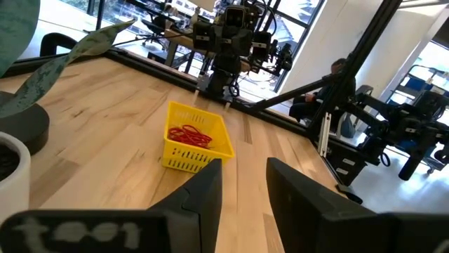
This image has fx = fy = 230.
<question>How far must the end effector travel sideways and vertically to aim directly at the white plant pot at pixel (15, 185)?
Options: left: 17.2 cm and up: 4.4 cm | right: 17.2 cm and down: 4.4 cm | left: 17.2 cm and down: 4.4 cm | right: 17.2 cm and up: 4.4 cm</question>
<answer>left: 17.2 cm and down: 4.4 cm</answer>
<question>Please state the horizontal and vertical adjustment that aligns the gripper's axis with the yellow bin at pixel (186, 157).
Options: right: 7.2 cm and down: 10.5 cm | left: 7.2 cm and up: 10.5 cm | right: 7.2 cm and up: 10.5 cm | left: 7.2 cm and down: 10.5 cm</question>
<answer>left: 7.2 cm and down: 10.5 cm</answer>
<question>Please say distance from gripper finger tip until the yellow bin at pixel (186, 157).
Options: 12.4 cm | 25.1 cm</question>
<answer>25.1 cm</answer>
